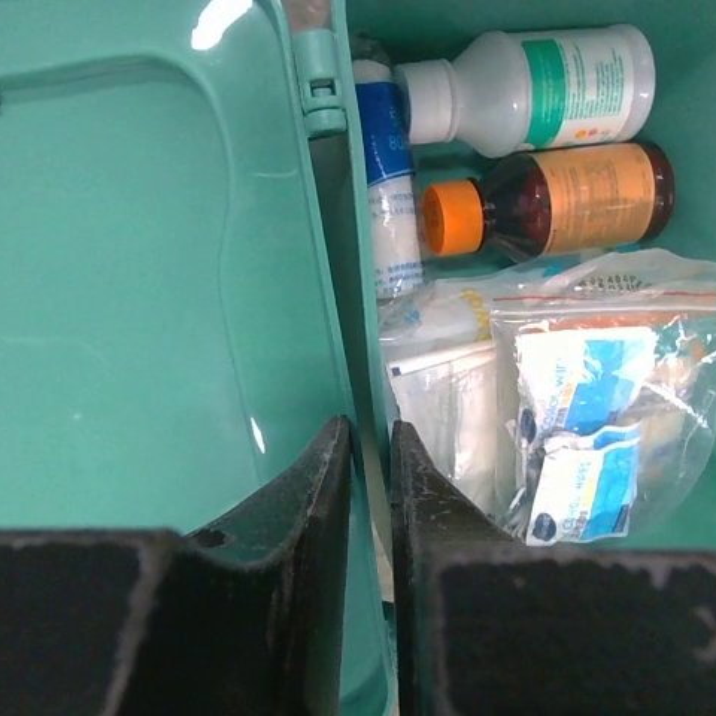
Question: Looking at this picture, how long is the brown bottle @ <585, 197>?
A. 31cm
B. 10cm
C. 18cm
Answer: B. 10cm

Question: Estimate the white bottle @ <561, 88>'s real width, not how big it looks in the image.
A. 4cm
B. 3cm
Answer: A. 4cm

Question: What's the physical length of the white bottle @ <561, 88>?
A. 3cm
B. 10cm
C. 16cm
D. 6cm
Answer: B. 10cm

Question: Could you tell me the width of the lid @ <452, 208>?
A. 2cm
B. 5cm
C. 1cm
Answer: A. 2cm

